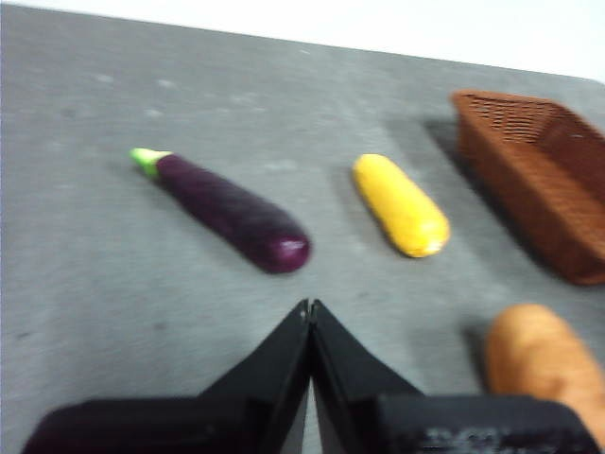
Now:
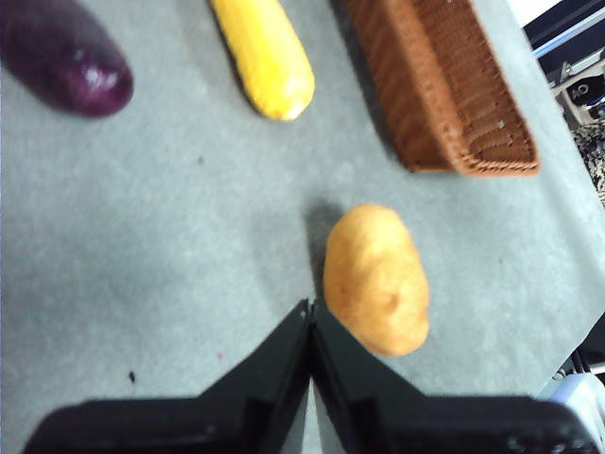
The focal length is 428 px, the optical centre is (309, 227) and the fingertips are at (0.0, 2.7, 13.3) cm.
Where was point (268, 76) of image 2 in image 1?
[404, 225]
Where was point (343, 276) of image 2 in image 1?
[501, 373]
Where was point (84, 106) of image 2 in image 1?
[282, 263]
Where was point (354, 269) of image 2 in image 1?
[508, 362]
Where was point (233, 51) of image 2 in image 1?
[378, 217]
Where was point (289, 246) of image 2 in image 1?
[450, 356]
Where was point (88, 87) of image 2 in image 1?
[284, 251]
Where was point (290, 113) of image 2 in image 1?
[429, 247]
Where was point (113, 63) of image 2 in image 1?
[299, 236]
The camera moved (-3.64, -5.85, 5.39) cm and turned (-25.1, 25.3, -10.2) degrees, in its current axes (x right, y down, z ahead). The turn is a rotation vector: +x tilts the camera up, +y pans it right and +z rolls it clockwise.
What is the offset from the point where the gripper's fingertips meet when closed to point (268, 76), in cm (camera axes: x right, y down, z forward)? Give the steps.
Match in image 1: (404, 225)
Lens distortion: small
Corrected for the turn = (404, 225) rotated by (25.1, -25.3, 10.2) degrees = (227, 23)
Shift in y = 23 - 76 = -53 px
Pixels from centre = 23 - 227 = -204 px
Depth = (focal length * move down - pixels from centre * move ahead) / shift = (428 * (-5.85) - (-204) * 5.39) / (-53) = (-2503.8 - (-1099.56)) / (-53) = -1404.24 / (-53) = 26.5 cm
Right of the camera = (x - centre x) * depth / focal length = (268 - 309) * 26.5 / 428 = -2.5 cm
Down from the camera = (y - centre y) * depth / focal length = (76 - 227) * 26.5 / 428 = -9.3 cm
From the fingertips = (right, down, depth) - fingertips = (-2.5, -9.3, 26.5) - (0.0, 2.7, 13.3) = (-2.5, -12.0, 13.2) cm
Is that point where the fingertips would close? no
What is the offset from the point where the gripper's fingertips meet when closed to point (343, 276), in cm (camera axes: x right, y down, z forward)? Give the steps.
Match in image 1: (501, 373)
Lens distortion: small
Corrected for the turn = (501, 373) rotated by (25.1, -25.3, 10.2) degrees = (285, 186)
Shift in y = 186 - 276 = -90 px
Pixels from centre = 186 - 227 = -41 px
Depth = (focal length * move down - pixels from centre * move ahead) / shift = (428 * (-5.85) - (-41) * 5.39) / (-90) = (-2503.8 - (-220.99)) / (-90) = -2282.81 / (-90) = 25.4 cm
Right of the camera = (x - centre x) * depth / focal length = (343 - 309) * 25.4 / 428 = 2.0 cm
Down from the camera = (y - centre y) * depth / focal length = (276 - 227) * 25.4 / 428 = 2.9 cm
From the fingertips = (right, down, depth) - fingertips = (2.0, 2.9, 25.4) - (0.0, 2.7, 13.3) = (2.0, 0.2, 12.1) cm
Is that point where the fingertips would close? no
